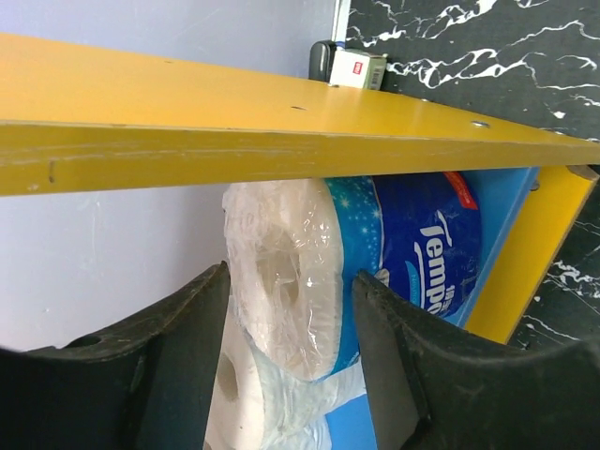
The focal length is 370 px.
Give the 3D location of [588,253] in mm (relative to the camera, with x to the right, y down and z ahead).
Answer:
(233, 21, 287)

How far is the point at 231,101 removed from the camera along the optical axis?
0.115m

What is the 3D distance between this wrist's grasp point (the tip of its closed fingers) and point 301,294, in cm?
1.3

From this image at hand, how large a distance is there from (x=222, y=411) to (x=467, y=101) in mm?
347

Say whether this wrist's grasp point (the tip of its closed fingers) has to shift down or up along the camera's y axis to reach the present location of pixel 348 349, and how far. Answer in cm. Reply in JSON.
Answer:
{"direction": "down", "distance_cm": 3.3}

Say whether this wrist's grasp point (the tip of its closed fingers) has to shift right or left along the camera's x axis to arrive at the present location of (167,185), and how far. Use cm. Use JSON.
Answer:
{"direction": "left", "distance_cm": 2.4}

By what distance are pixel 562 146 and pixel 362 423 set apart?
25.1 cm

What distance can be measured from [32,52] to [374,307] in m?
0.158

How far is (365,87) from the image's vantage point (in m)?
0.402

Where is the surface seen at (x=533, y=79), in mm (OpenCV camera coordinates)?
(200, -123, 301)

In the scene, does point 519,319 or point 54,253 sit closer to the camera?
point 519,319

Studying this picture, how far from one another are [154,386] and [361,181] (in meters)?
0.111

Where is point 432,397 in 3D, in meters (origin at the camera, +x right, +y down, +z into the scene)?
(0.024, 0.029, 0.063)

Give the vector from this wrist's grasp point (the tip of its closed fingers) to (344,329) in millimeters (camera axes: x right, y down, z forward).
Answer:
(23, 23, 2)

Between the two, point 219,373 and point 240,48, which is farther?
point 240,48

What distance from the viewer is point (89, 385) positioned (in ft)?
0.165

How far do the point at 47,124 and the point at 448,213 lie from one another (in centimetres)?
17.1

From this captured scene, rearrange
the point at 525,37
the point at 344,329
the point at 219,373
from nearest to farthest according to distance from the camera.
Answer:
1. the point at 344,329
2. the point at 219,373
3. the point at 525,37

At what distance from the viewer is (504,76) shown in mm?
318

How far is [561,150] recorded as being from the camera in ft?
0.650

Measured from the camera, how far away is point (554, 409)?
1.52 inches

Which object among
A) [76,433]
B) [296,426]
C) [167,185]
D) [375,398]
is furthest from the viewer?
[296,426]

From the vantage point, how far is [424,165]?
5.01 inches

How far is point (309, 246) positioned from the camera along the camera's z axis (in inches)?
5.81

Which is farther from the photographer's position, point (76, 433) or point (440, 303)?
point (440, 303)

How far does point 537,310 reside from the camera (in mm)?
320

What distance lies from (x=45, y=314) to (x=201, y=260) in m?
0.184
